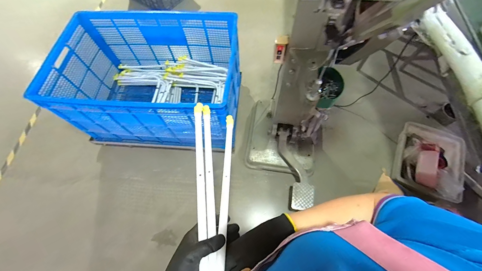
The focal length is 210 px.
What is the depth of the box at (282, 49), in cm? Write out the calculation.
Edge pixels: (282, 35), (279, 63)
Actual span ≈ 12.1 cm
Span in the image = sqrt((282 - 279)^2 + (63 - 35)^2) = 28 px
Depth = focal length * actual span / span in the image = 210 * 12.1 / 28 = 90.8 cm
